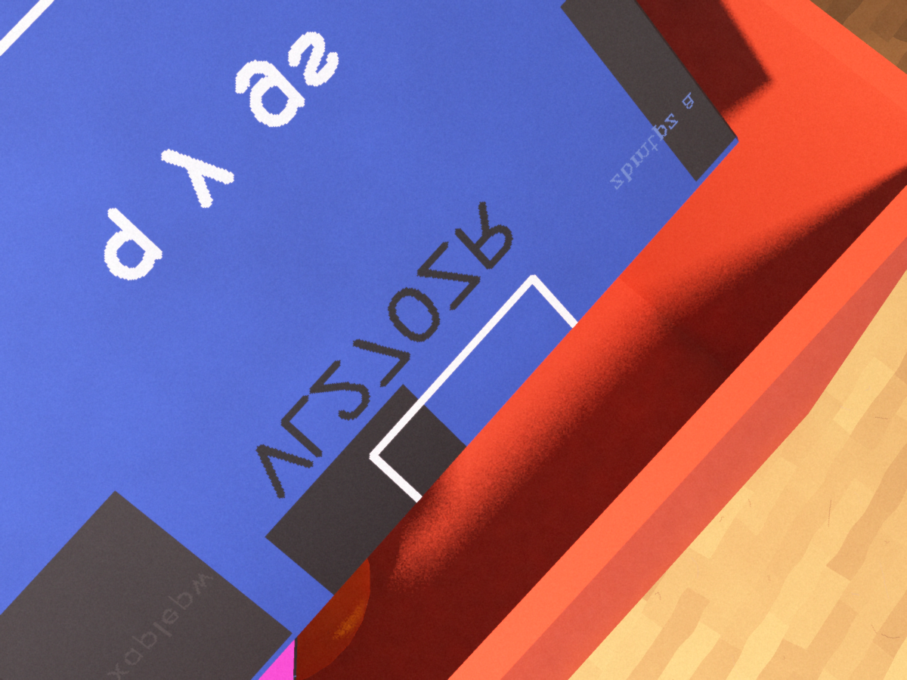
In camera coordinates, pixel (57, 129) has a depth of 12.8 inches.
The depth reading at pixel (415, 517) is 23.5 inches.
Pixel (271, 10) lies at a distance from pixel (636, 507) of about 5.4 inches.
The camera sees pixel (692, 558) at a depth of 23.4 inches.
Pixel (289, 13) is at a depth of 13.4 inches.
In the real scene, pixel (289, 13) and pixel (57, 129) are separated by 2.1 inches, point to point.
